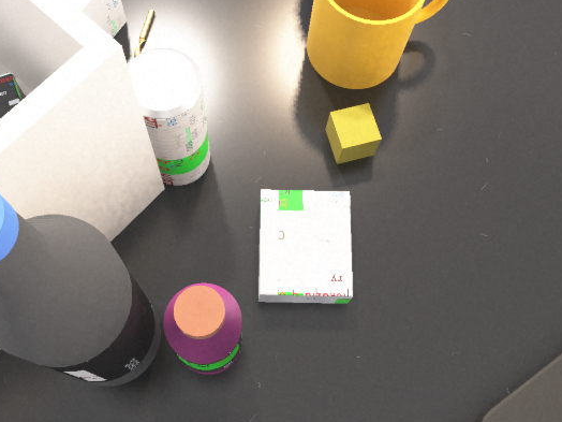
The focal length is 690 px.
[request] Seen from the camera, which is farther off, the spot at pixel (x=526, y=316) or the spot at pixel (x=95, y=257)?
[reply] The spot at pixel (x=526, y=316) lies farther out.
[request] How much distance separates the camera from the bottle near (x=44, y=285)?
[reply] Its depth is about 11.9 inches.
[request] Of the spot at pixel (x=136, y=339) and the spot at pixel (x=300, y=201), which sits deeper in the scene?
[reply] It would be the spot at pixel (x=300, y=201).
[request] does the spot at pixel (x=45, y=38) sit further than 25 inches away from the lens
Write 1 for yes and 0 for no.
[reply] 0
